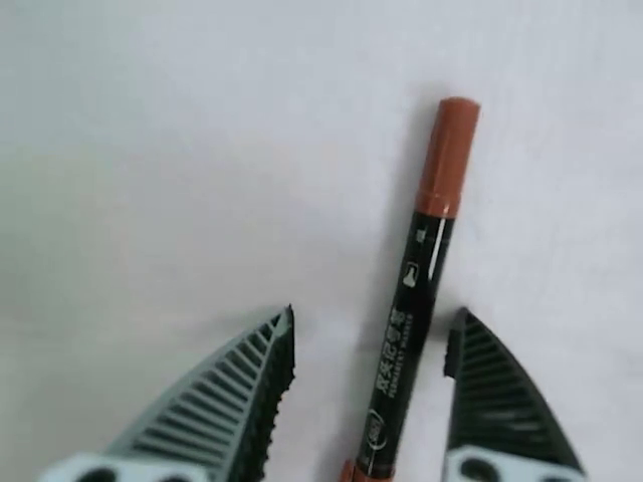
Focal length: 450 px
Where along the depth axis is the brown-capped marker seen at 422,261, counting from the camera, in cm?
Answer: Along the camera's viewing axis, the brown-capped marker seen at 422,261 is 12.2 cm out.
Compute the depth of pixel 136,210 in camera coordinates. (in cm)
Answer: The z-distance from the camera to pixel 136,210 is 12.6 cm.
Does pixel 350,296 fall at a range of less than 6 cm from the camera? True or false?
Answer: false
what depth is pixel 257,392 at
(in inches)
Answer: Pixel 257,392 appears at a camera distance of 3.9 in.
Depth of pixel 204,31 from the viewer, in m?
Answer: The estimated depth of pixel 204,31 from the camera is 0.112 m.
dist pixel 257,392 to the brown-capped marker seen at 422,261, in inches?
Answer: Measured point to point, pixel 257,392 and the brown-capped marker seen at 422,261 are 2.1 in apart.
